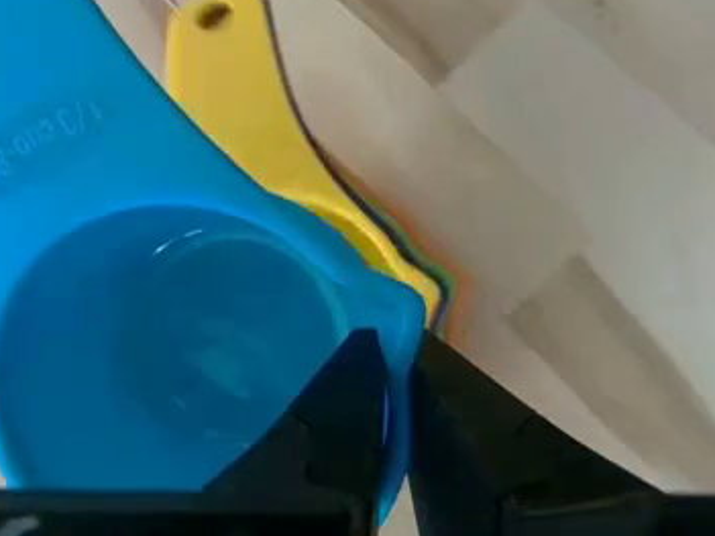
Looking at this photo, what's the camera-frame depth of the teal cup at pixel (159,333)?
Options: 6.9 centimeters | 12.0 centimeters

12.0 centimeters

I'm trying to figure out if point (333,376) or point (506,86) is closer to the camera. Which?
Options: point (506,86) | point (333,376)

point (333,376)

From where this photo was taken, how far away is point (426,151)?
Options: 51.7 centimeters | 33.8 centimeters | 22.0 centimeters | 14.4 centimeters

22.0 centimeters

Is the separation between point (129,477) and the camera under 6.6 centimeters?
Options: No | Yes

No

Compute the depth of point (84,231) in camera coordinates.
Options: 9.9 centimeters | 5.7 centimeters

9.9 centimeters

